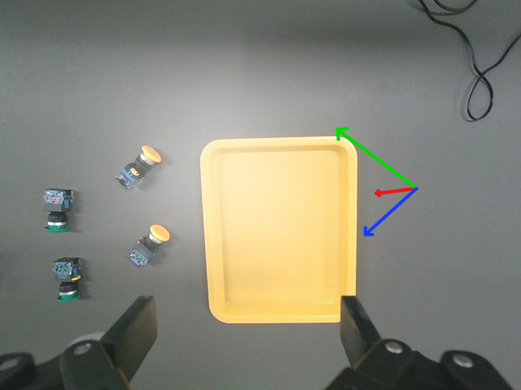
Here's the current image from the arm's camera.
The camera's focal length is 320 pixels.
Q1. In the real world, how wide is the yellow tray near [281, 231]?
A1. around 267 millimetres

